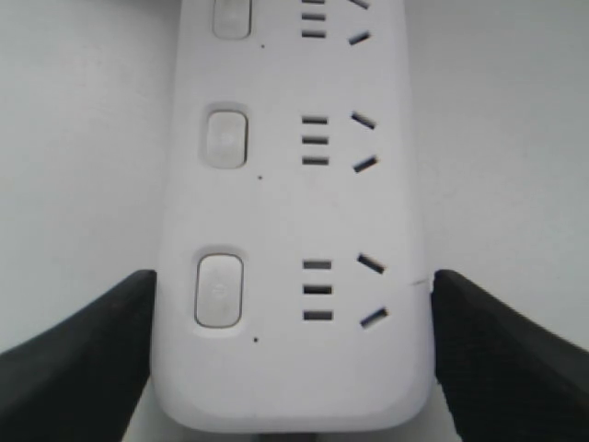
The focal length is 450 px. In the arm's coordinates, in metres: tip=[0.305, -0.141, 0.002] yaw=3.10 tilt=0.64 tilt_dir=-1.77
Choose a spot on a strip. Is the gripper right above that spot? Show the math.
Strip: at (294, 212)
Where the gripper would land: (299, 321)
Offset right in the picture ≈ -0.002 m
Offset up in the picture ≈ 0.028 m
Picture right, in the arm's axes = (cos(yaw), sin(yaw)) = (cos(3.10), sin(3.10)) = (-0.999, 0.042)
Picture up, in the arm's axes = (-sin(yaw), cos(yaw)) = (-0.042, -0.999)
Move = offset right · picture right + offset up · picture up = -0.002 · (-0.999, 0.042) + 0.028 · (-0.042, -0.999) = (0.001, -0.028) m
Target = tip + move = (0.305, -0.141) + (0.001, -0.028) = (0.306, -0.169) m
Length of the move = √(0.001² + (-0.028)²) = 0.028 m
Lined up (within 0.02 m)? 0.028 ≥ 0.02, so no
